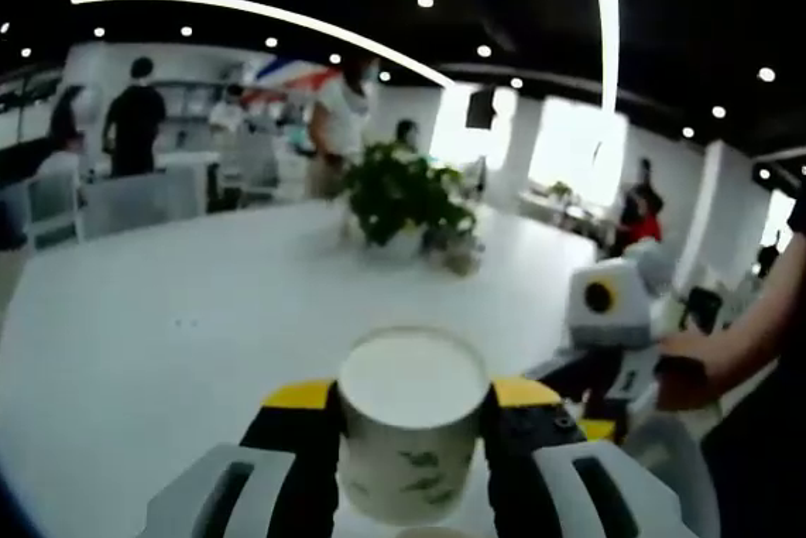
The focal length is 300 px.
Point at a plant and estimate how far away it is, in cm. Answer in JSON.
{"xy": [395, 191], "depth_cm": 70.1}
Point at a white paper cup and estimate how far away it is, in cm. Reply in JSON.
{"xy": [411, 381], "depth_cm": 9.6}
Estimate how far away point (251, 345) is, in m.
0.433
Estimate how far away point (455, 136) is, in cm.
557.4
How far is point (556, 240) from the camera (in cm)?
146.5
